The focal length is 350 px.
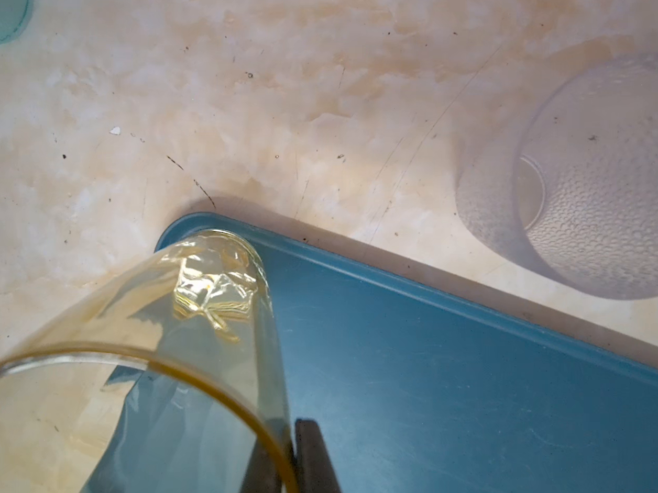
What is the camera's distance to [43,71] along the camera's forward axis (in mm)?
226

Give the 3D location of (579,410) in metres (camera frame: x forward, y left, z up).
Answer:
(0.235, -0.150, -0.093)

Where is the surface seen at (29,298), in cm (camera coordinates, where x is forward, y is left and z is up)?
(23.5, 22.4, -3.6)

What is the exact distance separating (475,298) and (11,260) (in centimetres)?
32.9

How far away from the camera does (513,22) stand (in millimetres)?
226

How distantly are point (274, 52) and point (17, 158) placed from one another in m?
0.199

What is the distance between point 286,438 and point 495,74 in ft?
0.748

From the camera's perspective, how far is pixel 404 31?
0.741ft

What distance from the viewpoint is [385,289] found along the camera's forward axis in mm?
231

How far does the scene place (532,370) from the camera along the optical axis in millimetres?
233

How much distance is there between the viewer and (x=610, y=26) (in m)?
0.226

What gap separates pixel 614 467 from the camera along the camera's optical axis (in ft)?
0.776

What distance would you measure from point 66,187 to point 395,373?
10.16 inches

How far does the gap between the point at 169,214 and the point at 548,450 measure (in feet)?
0.927

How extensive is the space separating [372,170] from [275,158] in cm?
6.3

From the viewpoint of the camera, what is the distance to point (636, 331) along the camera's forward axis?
236 mm

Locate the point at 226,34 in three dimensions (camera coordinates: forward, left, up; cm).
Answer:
(22.5, 6.8, 12.9)

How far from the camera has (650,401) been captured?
0.768 ft
